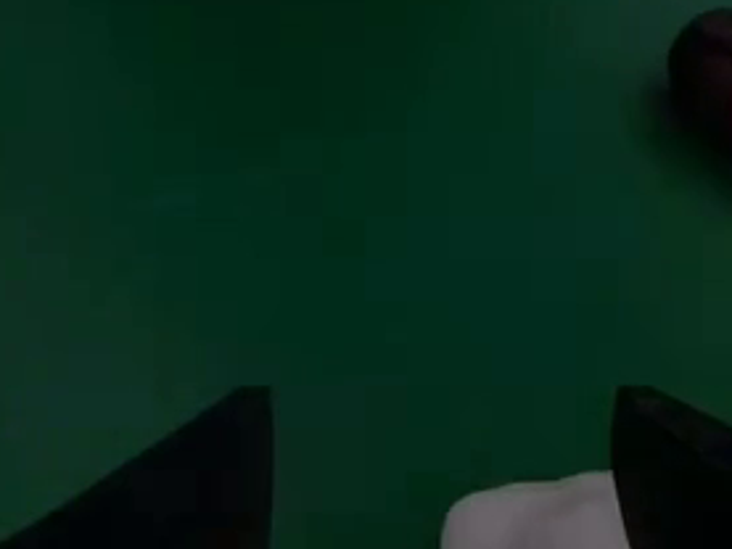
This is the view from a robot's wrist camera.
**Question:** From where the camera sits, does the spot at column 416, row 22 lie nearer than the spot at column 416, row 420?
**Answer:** no

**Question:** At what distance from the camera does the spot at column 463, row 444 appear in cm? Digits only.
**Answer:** 18

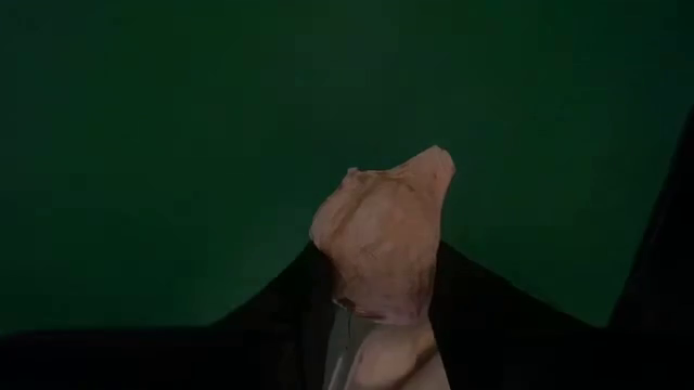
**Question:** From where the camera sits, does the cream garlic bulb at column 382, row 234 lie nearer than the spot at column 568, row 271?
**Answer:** yes

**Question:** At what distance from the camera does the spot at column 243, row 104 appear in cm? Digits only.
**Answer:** 21

